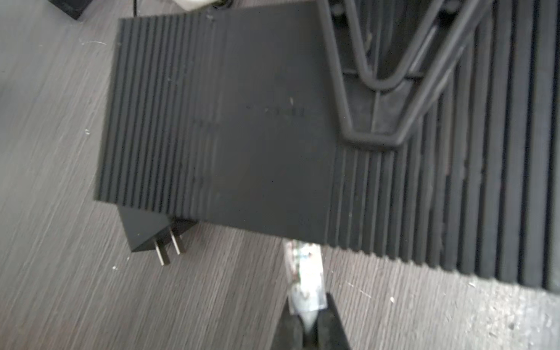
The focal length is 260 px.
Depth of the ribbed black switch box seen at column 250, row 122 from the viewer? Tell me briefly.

About 8.4 centimeters from the camera.

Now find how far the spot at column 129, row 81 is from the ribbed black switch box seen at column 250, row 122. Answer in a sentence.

That's roughly 5.4 centimeters.

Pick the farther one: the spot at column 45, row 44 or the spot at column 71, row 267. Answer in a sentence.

That would be the spot at column 45, row 44.

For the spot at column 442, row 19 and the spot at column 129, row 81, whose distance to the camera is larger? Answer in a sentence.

I'd go with the spot at column 129, row 81.

